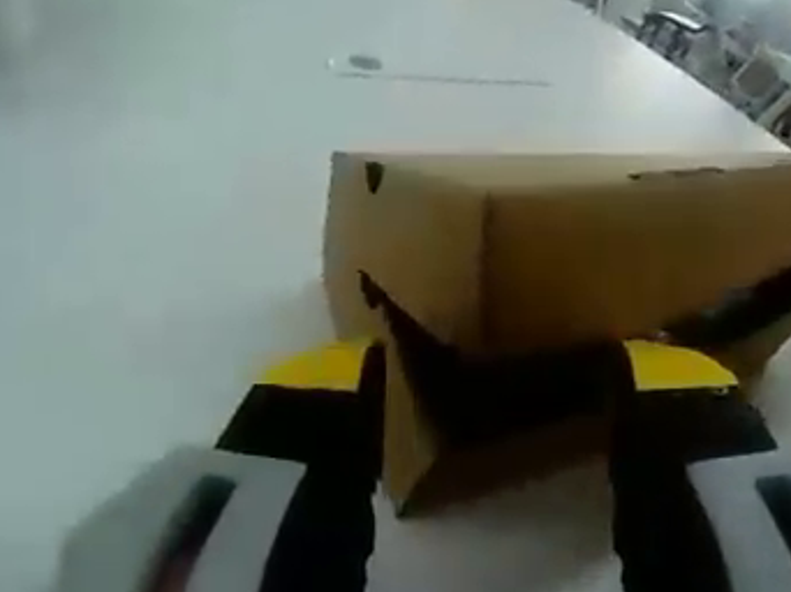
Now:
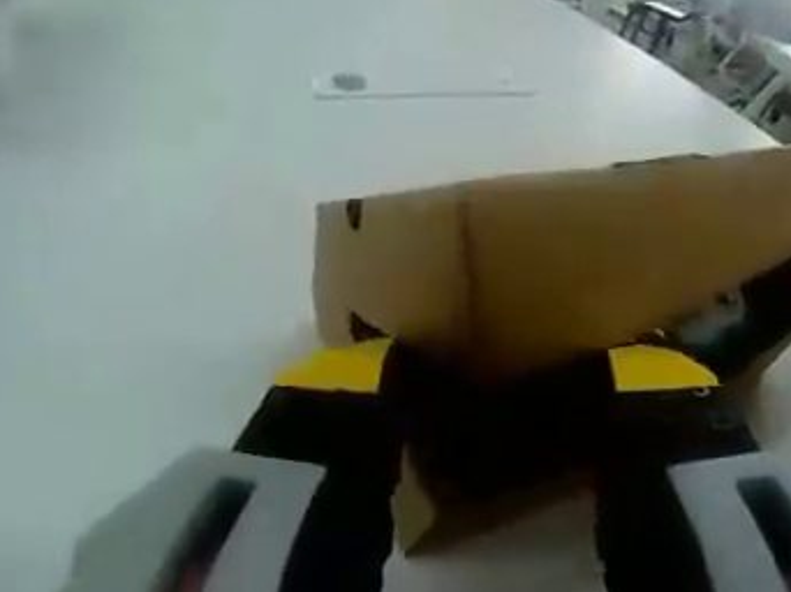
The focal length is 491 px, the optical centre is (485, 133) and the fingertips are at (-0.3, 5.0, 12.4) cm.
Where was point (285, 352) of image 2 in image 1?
[292, 310]
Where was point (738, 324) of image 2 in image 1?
[740, 301]
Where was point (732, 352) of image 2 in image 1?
[729, 321]
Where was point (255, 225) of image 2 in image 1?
[267, 188]
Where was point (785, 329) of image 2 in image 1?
[788, 307]
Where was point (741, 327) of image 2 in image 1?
[742, 302]
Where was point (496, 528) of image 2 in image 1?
[496, 491]
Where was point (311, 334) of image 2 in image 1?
[318, 292]
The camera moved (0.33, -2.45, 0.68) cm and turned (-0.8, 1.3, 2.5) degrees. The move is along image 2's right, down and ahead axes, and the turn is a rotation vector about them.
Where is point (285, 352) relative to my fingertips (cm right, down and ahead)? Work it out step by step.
Match in image 1: (292, 310)
Lens distortion: too large to triangulate
Estimated depth: about 24.2 cm
Right of the camera: about -11.3 cm
Down from the camera: about 12.5 cm
Offset = (right, down, depth) - fingertips = (-11.3, 12.5, 24.2) - (-0.3, 5.0, 12.4) = (-11.0, 7.5, 11.8) cm
Would the fingertips close on that exact spot? no
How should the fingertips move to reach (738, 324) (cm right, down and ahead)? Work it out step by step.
Match in image 1: (740, 301)
Lens distortion: too large to triangulate
Estimated depth: about 26.4 cm
Right of the camera: about 16.1 cm
Down from the camera: about 12.1 cm
Offset = (right, down, depth) - fingertips = (16.1, 12.1, 26.4) - (-0.3, 5.0, 12.4) = (16.4, 7.1, 14.0) cm
Would the fingertips close on that exact spot? no
